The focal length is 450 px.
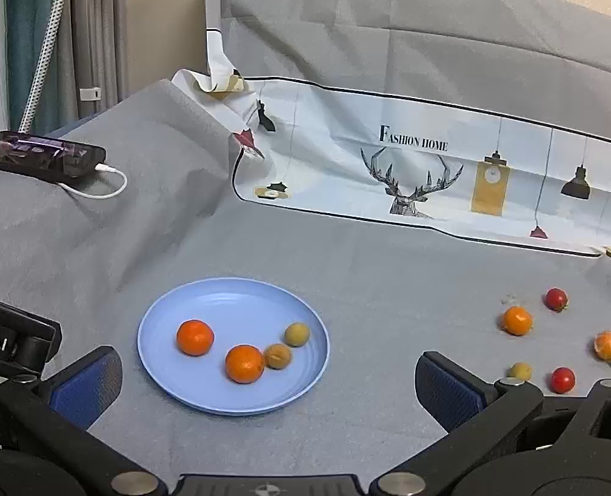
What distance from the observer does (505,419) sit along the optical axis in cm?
7.6

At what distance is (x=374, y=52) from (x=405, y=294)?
437 millimetres

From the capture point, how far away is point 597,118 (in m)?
0.66

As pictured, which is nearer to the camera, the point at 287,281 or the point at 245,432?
the point at 245,432

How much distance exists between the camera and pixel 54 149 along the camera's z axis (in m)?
0.46

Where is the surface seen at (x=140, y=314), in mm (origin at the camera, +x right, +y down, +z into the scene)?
(-182, 74, 477)

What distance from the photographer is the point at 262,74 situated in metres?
0.80

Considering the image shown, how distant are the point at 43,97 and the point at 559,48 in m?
1.05

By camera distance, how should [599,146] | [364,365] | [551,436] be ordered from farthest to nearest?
[599,146], [364,365], [551,436]

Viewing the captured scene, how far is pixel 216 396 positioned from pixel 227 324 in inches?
3.96

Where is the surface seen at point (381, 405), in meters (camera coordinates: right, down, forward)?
(0.078, 0.158, 0.433)

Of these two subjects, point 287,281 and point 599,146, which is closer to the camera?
point 287,281

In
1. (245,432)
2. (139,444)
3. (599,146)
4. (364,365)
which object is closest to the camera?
(139,444)

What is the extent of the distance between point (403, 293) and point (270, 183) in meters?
0.35

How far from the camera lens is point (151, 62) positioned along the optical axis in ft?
3.58

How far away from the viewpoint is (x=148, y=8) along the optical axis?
40.01 inches

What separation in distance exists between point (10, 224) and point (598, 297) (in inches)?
30.92

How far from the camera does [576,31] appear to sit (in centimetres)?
63.6

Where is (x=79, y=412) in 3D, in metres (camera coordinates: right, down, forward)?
(-0.055, 0.041, 0.096)

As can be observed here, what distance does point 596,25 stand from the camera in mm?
623

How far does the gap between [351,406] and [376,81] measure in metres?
0.57

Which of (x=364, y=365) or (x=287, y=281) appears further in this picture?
(x=287, y=281)

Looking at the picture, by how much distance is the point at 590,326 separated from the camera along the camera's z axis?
55.4 cm
